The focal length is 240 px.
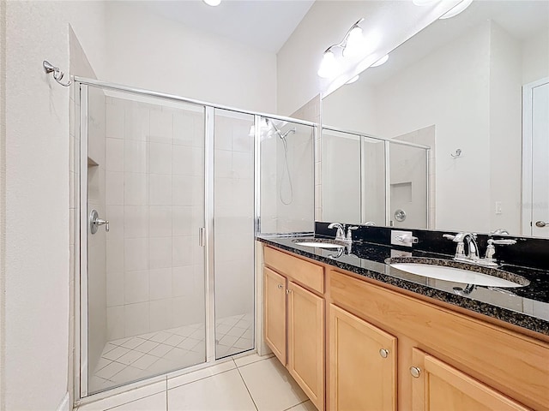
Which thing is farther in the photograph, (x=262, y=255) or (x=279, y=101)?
(x=279, y=101)

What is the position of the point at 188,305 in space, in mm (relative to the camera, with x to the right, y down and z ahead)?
(-716, 830, 2010)

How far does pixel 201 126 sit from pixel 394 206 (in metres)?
1.54

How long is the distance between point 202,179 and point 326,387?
1529 millimetres

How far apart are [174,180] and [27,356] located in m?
1.39

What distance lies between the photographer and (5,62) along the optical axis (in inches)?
31.4

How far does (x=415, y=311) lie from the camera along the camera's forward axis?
718mm

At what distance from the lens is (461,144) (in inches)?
45.6

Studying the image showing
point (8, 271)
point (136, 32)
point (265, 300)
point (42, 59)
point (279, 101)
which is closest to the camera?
point (8, 271)

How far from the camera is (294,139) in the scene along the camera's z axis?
7.55 feet

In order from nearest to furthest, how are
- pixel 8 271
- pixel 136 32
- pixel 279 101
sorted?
pixel 8 271 → pixel 136 32 → pixel 279 101

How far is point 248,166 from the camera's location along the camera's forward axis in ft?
6.74

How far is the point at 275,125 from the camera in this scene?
2213 millimetres

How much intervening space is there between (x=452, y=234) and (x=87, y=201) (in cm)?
202

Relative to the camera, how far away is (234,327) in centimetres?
194

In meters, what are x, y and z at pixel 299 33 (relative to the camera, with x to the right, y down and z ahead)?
(0.25, -1.71, 2.40)

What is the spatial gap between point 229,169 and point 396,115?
1286mm

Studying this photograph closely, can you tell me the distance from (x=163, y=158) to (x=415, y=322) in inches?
82.4

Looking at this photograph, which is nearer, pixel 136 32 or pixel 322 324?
pixel 322 324

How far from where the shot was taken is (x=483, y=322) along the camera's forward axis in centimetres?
56

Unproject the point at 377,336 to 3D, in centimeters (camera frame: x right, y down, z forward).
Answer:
(36, 46, 85)

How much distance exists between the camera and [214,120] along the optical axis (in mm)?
1877

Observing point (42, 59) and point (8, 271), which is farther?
point (42, 59)
